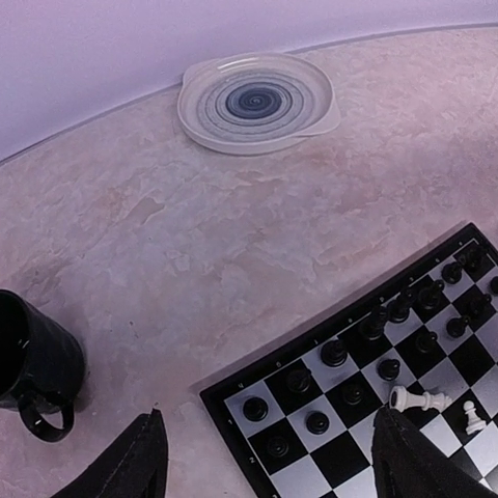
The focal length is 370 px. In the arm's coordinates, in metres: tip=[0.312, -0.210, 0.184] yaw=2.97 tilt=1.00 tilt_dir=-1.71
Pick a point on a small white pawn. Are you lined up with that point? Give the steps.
Small white pawn: at (475, 424)
Spot straight below the gripper: (280, 441)
Gap right in the image ≈ 0.140 m
Gap up in the image ≈ -0.006 m (as if seen from straight overhead; perspective puts the point's pixel above the landing spot)
Image right, in the arm's axes = (cos(yaw), sin(yaw)) = (cos(2.97), sin(2.97)) = (-0.985, 0.171)
Image up, in the arm's axes = (-sin(yaw), cos(yaw)) = (-0.171, -0.985)
Move = gap right * image right + gap up * image up = 0.140 * (-0.985, 0.171) + (-0.006) * (-0.171, -0.985) = (-0.137, 0.030) m
Target = tip + move = (0.312, -0.210) + (-0.137, 0.030) = (0.175, -0.180) m
Distance to move = sqrt((-0.137)^2 + 0.030^2) = 0.140 m
Lined up (within 0.02 m)? 0.140 >= 0.02, so no
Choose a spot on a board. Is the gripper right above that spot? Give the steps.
Board: at (482, 367)
Spot straight below the gripper: (280, 441)
Gap right in the image ≈ 0.160 m
Gap up in the image ≈ 0.038 m
Image right, in the arm's axes = (cos(yaw), sin(yaw)) = (cos(2.97), sin(2.97)) = (-0.985, 0.171)
Image up, in the arm's axes = (-sin(yaw), cos(yaw)) = (-0.171, -0.985)
Move = gap right * image right + gap up * image up = 0.160 * (-0.985, 0.171) + 0.038 * (-0.171, -0.985) = (-0.164, -0.010) m
Target = tip + move = (0.312, -0.210) + (-0.164, -0.010) = (0.148, -0.220) m
Distance to move = sqrt((-0.164)^2 + (-0.010)^2) = 0.164 m
Lined up (within 0.02 m)? 0.164 >= 0.02, so no
